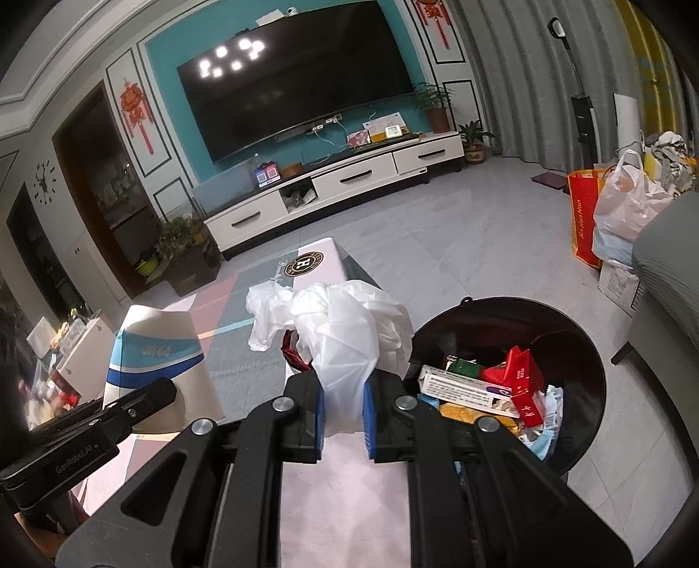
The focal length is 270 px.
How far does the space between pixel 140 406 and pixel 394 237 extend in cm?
137.1

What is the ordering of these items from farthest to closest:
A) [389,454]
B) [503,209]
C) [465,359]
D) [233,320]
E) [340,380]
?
[503,209], [233,320], [465,359], [340,380], [389,454]

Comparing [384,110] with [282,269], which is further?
[384,110]

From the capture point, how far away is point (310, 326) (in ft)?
0.346

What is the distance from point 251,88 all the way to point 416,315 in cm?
191.3

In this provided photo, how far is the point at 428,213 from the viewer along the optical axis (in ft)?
4.922

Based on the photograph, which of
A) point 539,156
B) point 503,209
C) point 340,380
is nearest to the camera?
point 340,380

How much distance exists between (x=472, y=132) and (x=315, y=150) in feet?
4.511

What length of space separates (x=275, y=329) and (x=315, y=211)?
187.9cm

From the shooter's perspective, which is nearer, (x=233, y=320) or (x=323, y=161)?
(x=233, y=320)

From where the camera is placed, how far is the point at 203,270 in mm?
1708

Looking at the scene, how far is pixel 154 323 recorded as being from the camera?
0.138m

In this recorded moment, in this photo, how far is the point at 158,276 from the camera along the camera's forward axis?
2479mm

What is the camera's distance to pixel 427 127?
1.924 meters

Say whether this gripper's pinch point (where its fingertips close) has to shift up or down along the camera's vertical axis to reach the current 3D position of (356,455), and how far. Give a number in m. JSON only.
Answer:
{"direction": "down", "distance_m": 0.116}

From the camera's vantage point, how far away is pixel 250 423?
6.8cm

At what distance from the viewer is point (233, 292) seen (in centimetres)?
53.0

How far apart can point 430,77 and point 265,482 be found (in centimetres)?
251.8

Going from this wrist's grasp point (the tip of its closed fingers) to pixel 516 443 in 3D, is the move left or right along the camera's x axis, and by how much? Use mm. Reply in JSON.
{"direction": "right", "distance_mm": 47}

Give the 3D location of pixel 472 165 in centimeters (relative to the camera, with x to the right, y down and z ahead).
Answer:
(109.0, -102.2, 198.7)

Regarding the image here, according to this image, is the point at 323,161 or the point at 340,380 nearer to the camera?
the point at 340,380

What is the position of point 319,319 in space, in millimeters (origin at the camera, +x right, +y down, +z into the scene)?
(-11, 14, 106)

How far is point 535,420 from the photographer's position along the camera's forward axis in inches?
8.29

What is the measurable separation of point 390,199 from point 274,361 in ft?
5.635

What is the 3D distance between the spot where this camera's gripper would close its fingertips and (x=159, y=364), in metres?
0.123

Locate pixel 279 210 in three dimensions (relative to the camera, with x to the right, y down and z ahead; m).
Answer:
(-0.469, -0.517, 1.819)

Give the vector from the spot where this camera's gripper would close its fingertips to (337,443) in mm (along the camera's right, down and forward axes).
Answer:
(-9, 112, 89)
